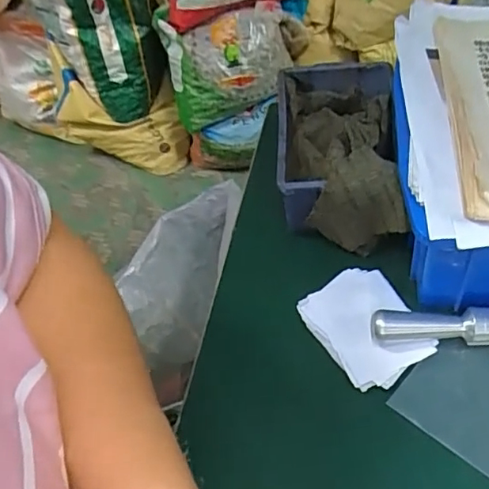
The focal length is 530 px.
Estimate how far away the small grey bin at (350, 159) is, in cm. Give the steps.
Edge pixels: (336, 64), (359, 255)
Physical span ≈ 14.7 cm
Span in pixels = √((359 − 336)² + (255 − 64)²) = 192 px
Distance = focal length × physical span / span in pixels = 530 × 14.7 / 192 = 40.6 cm
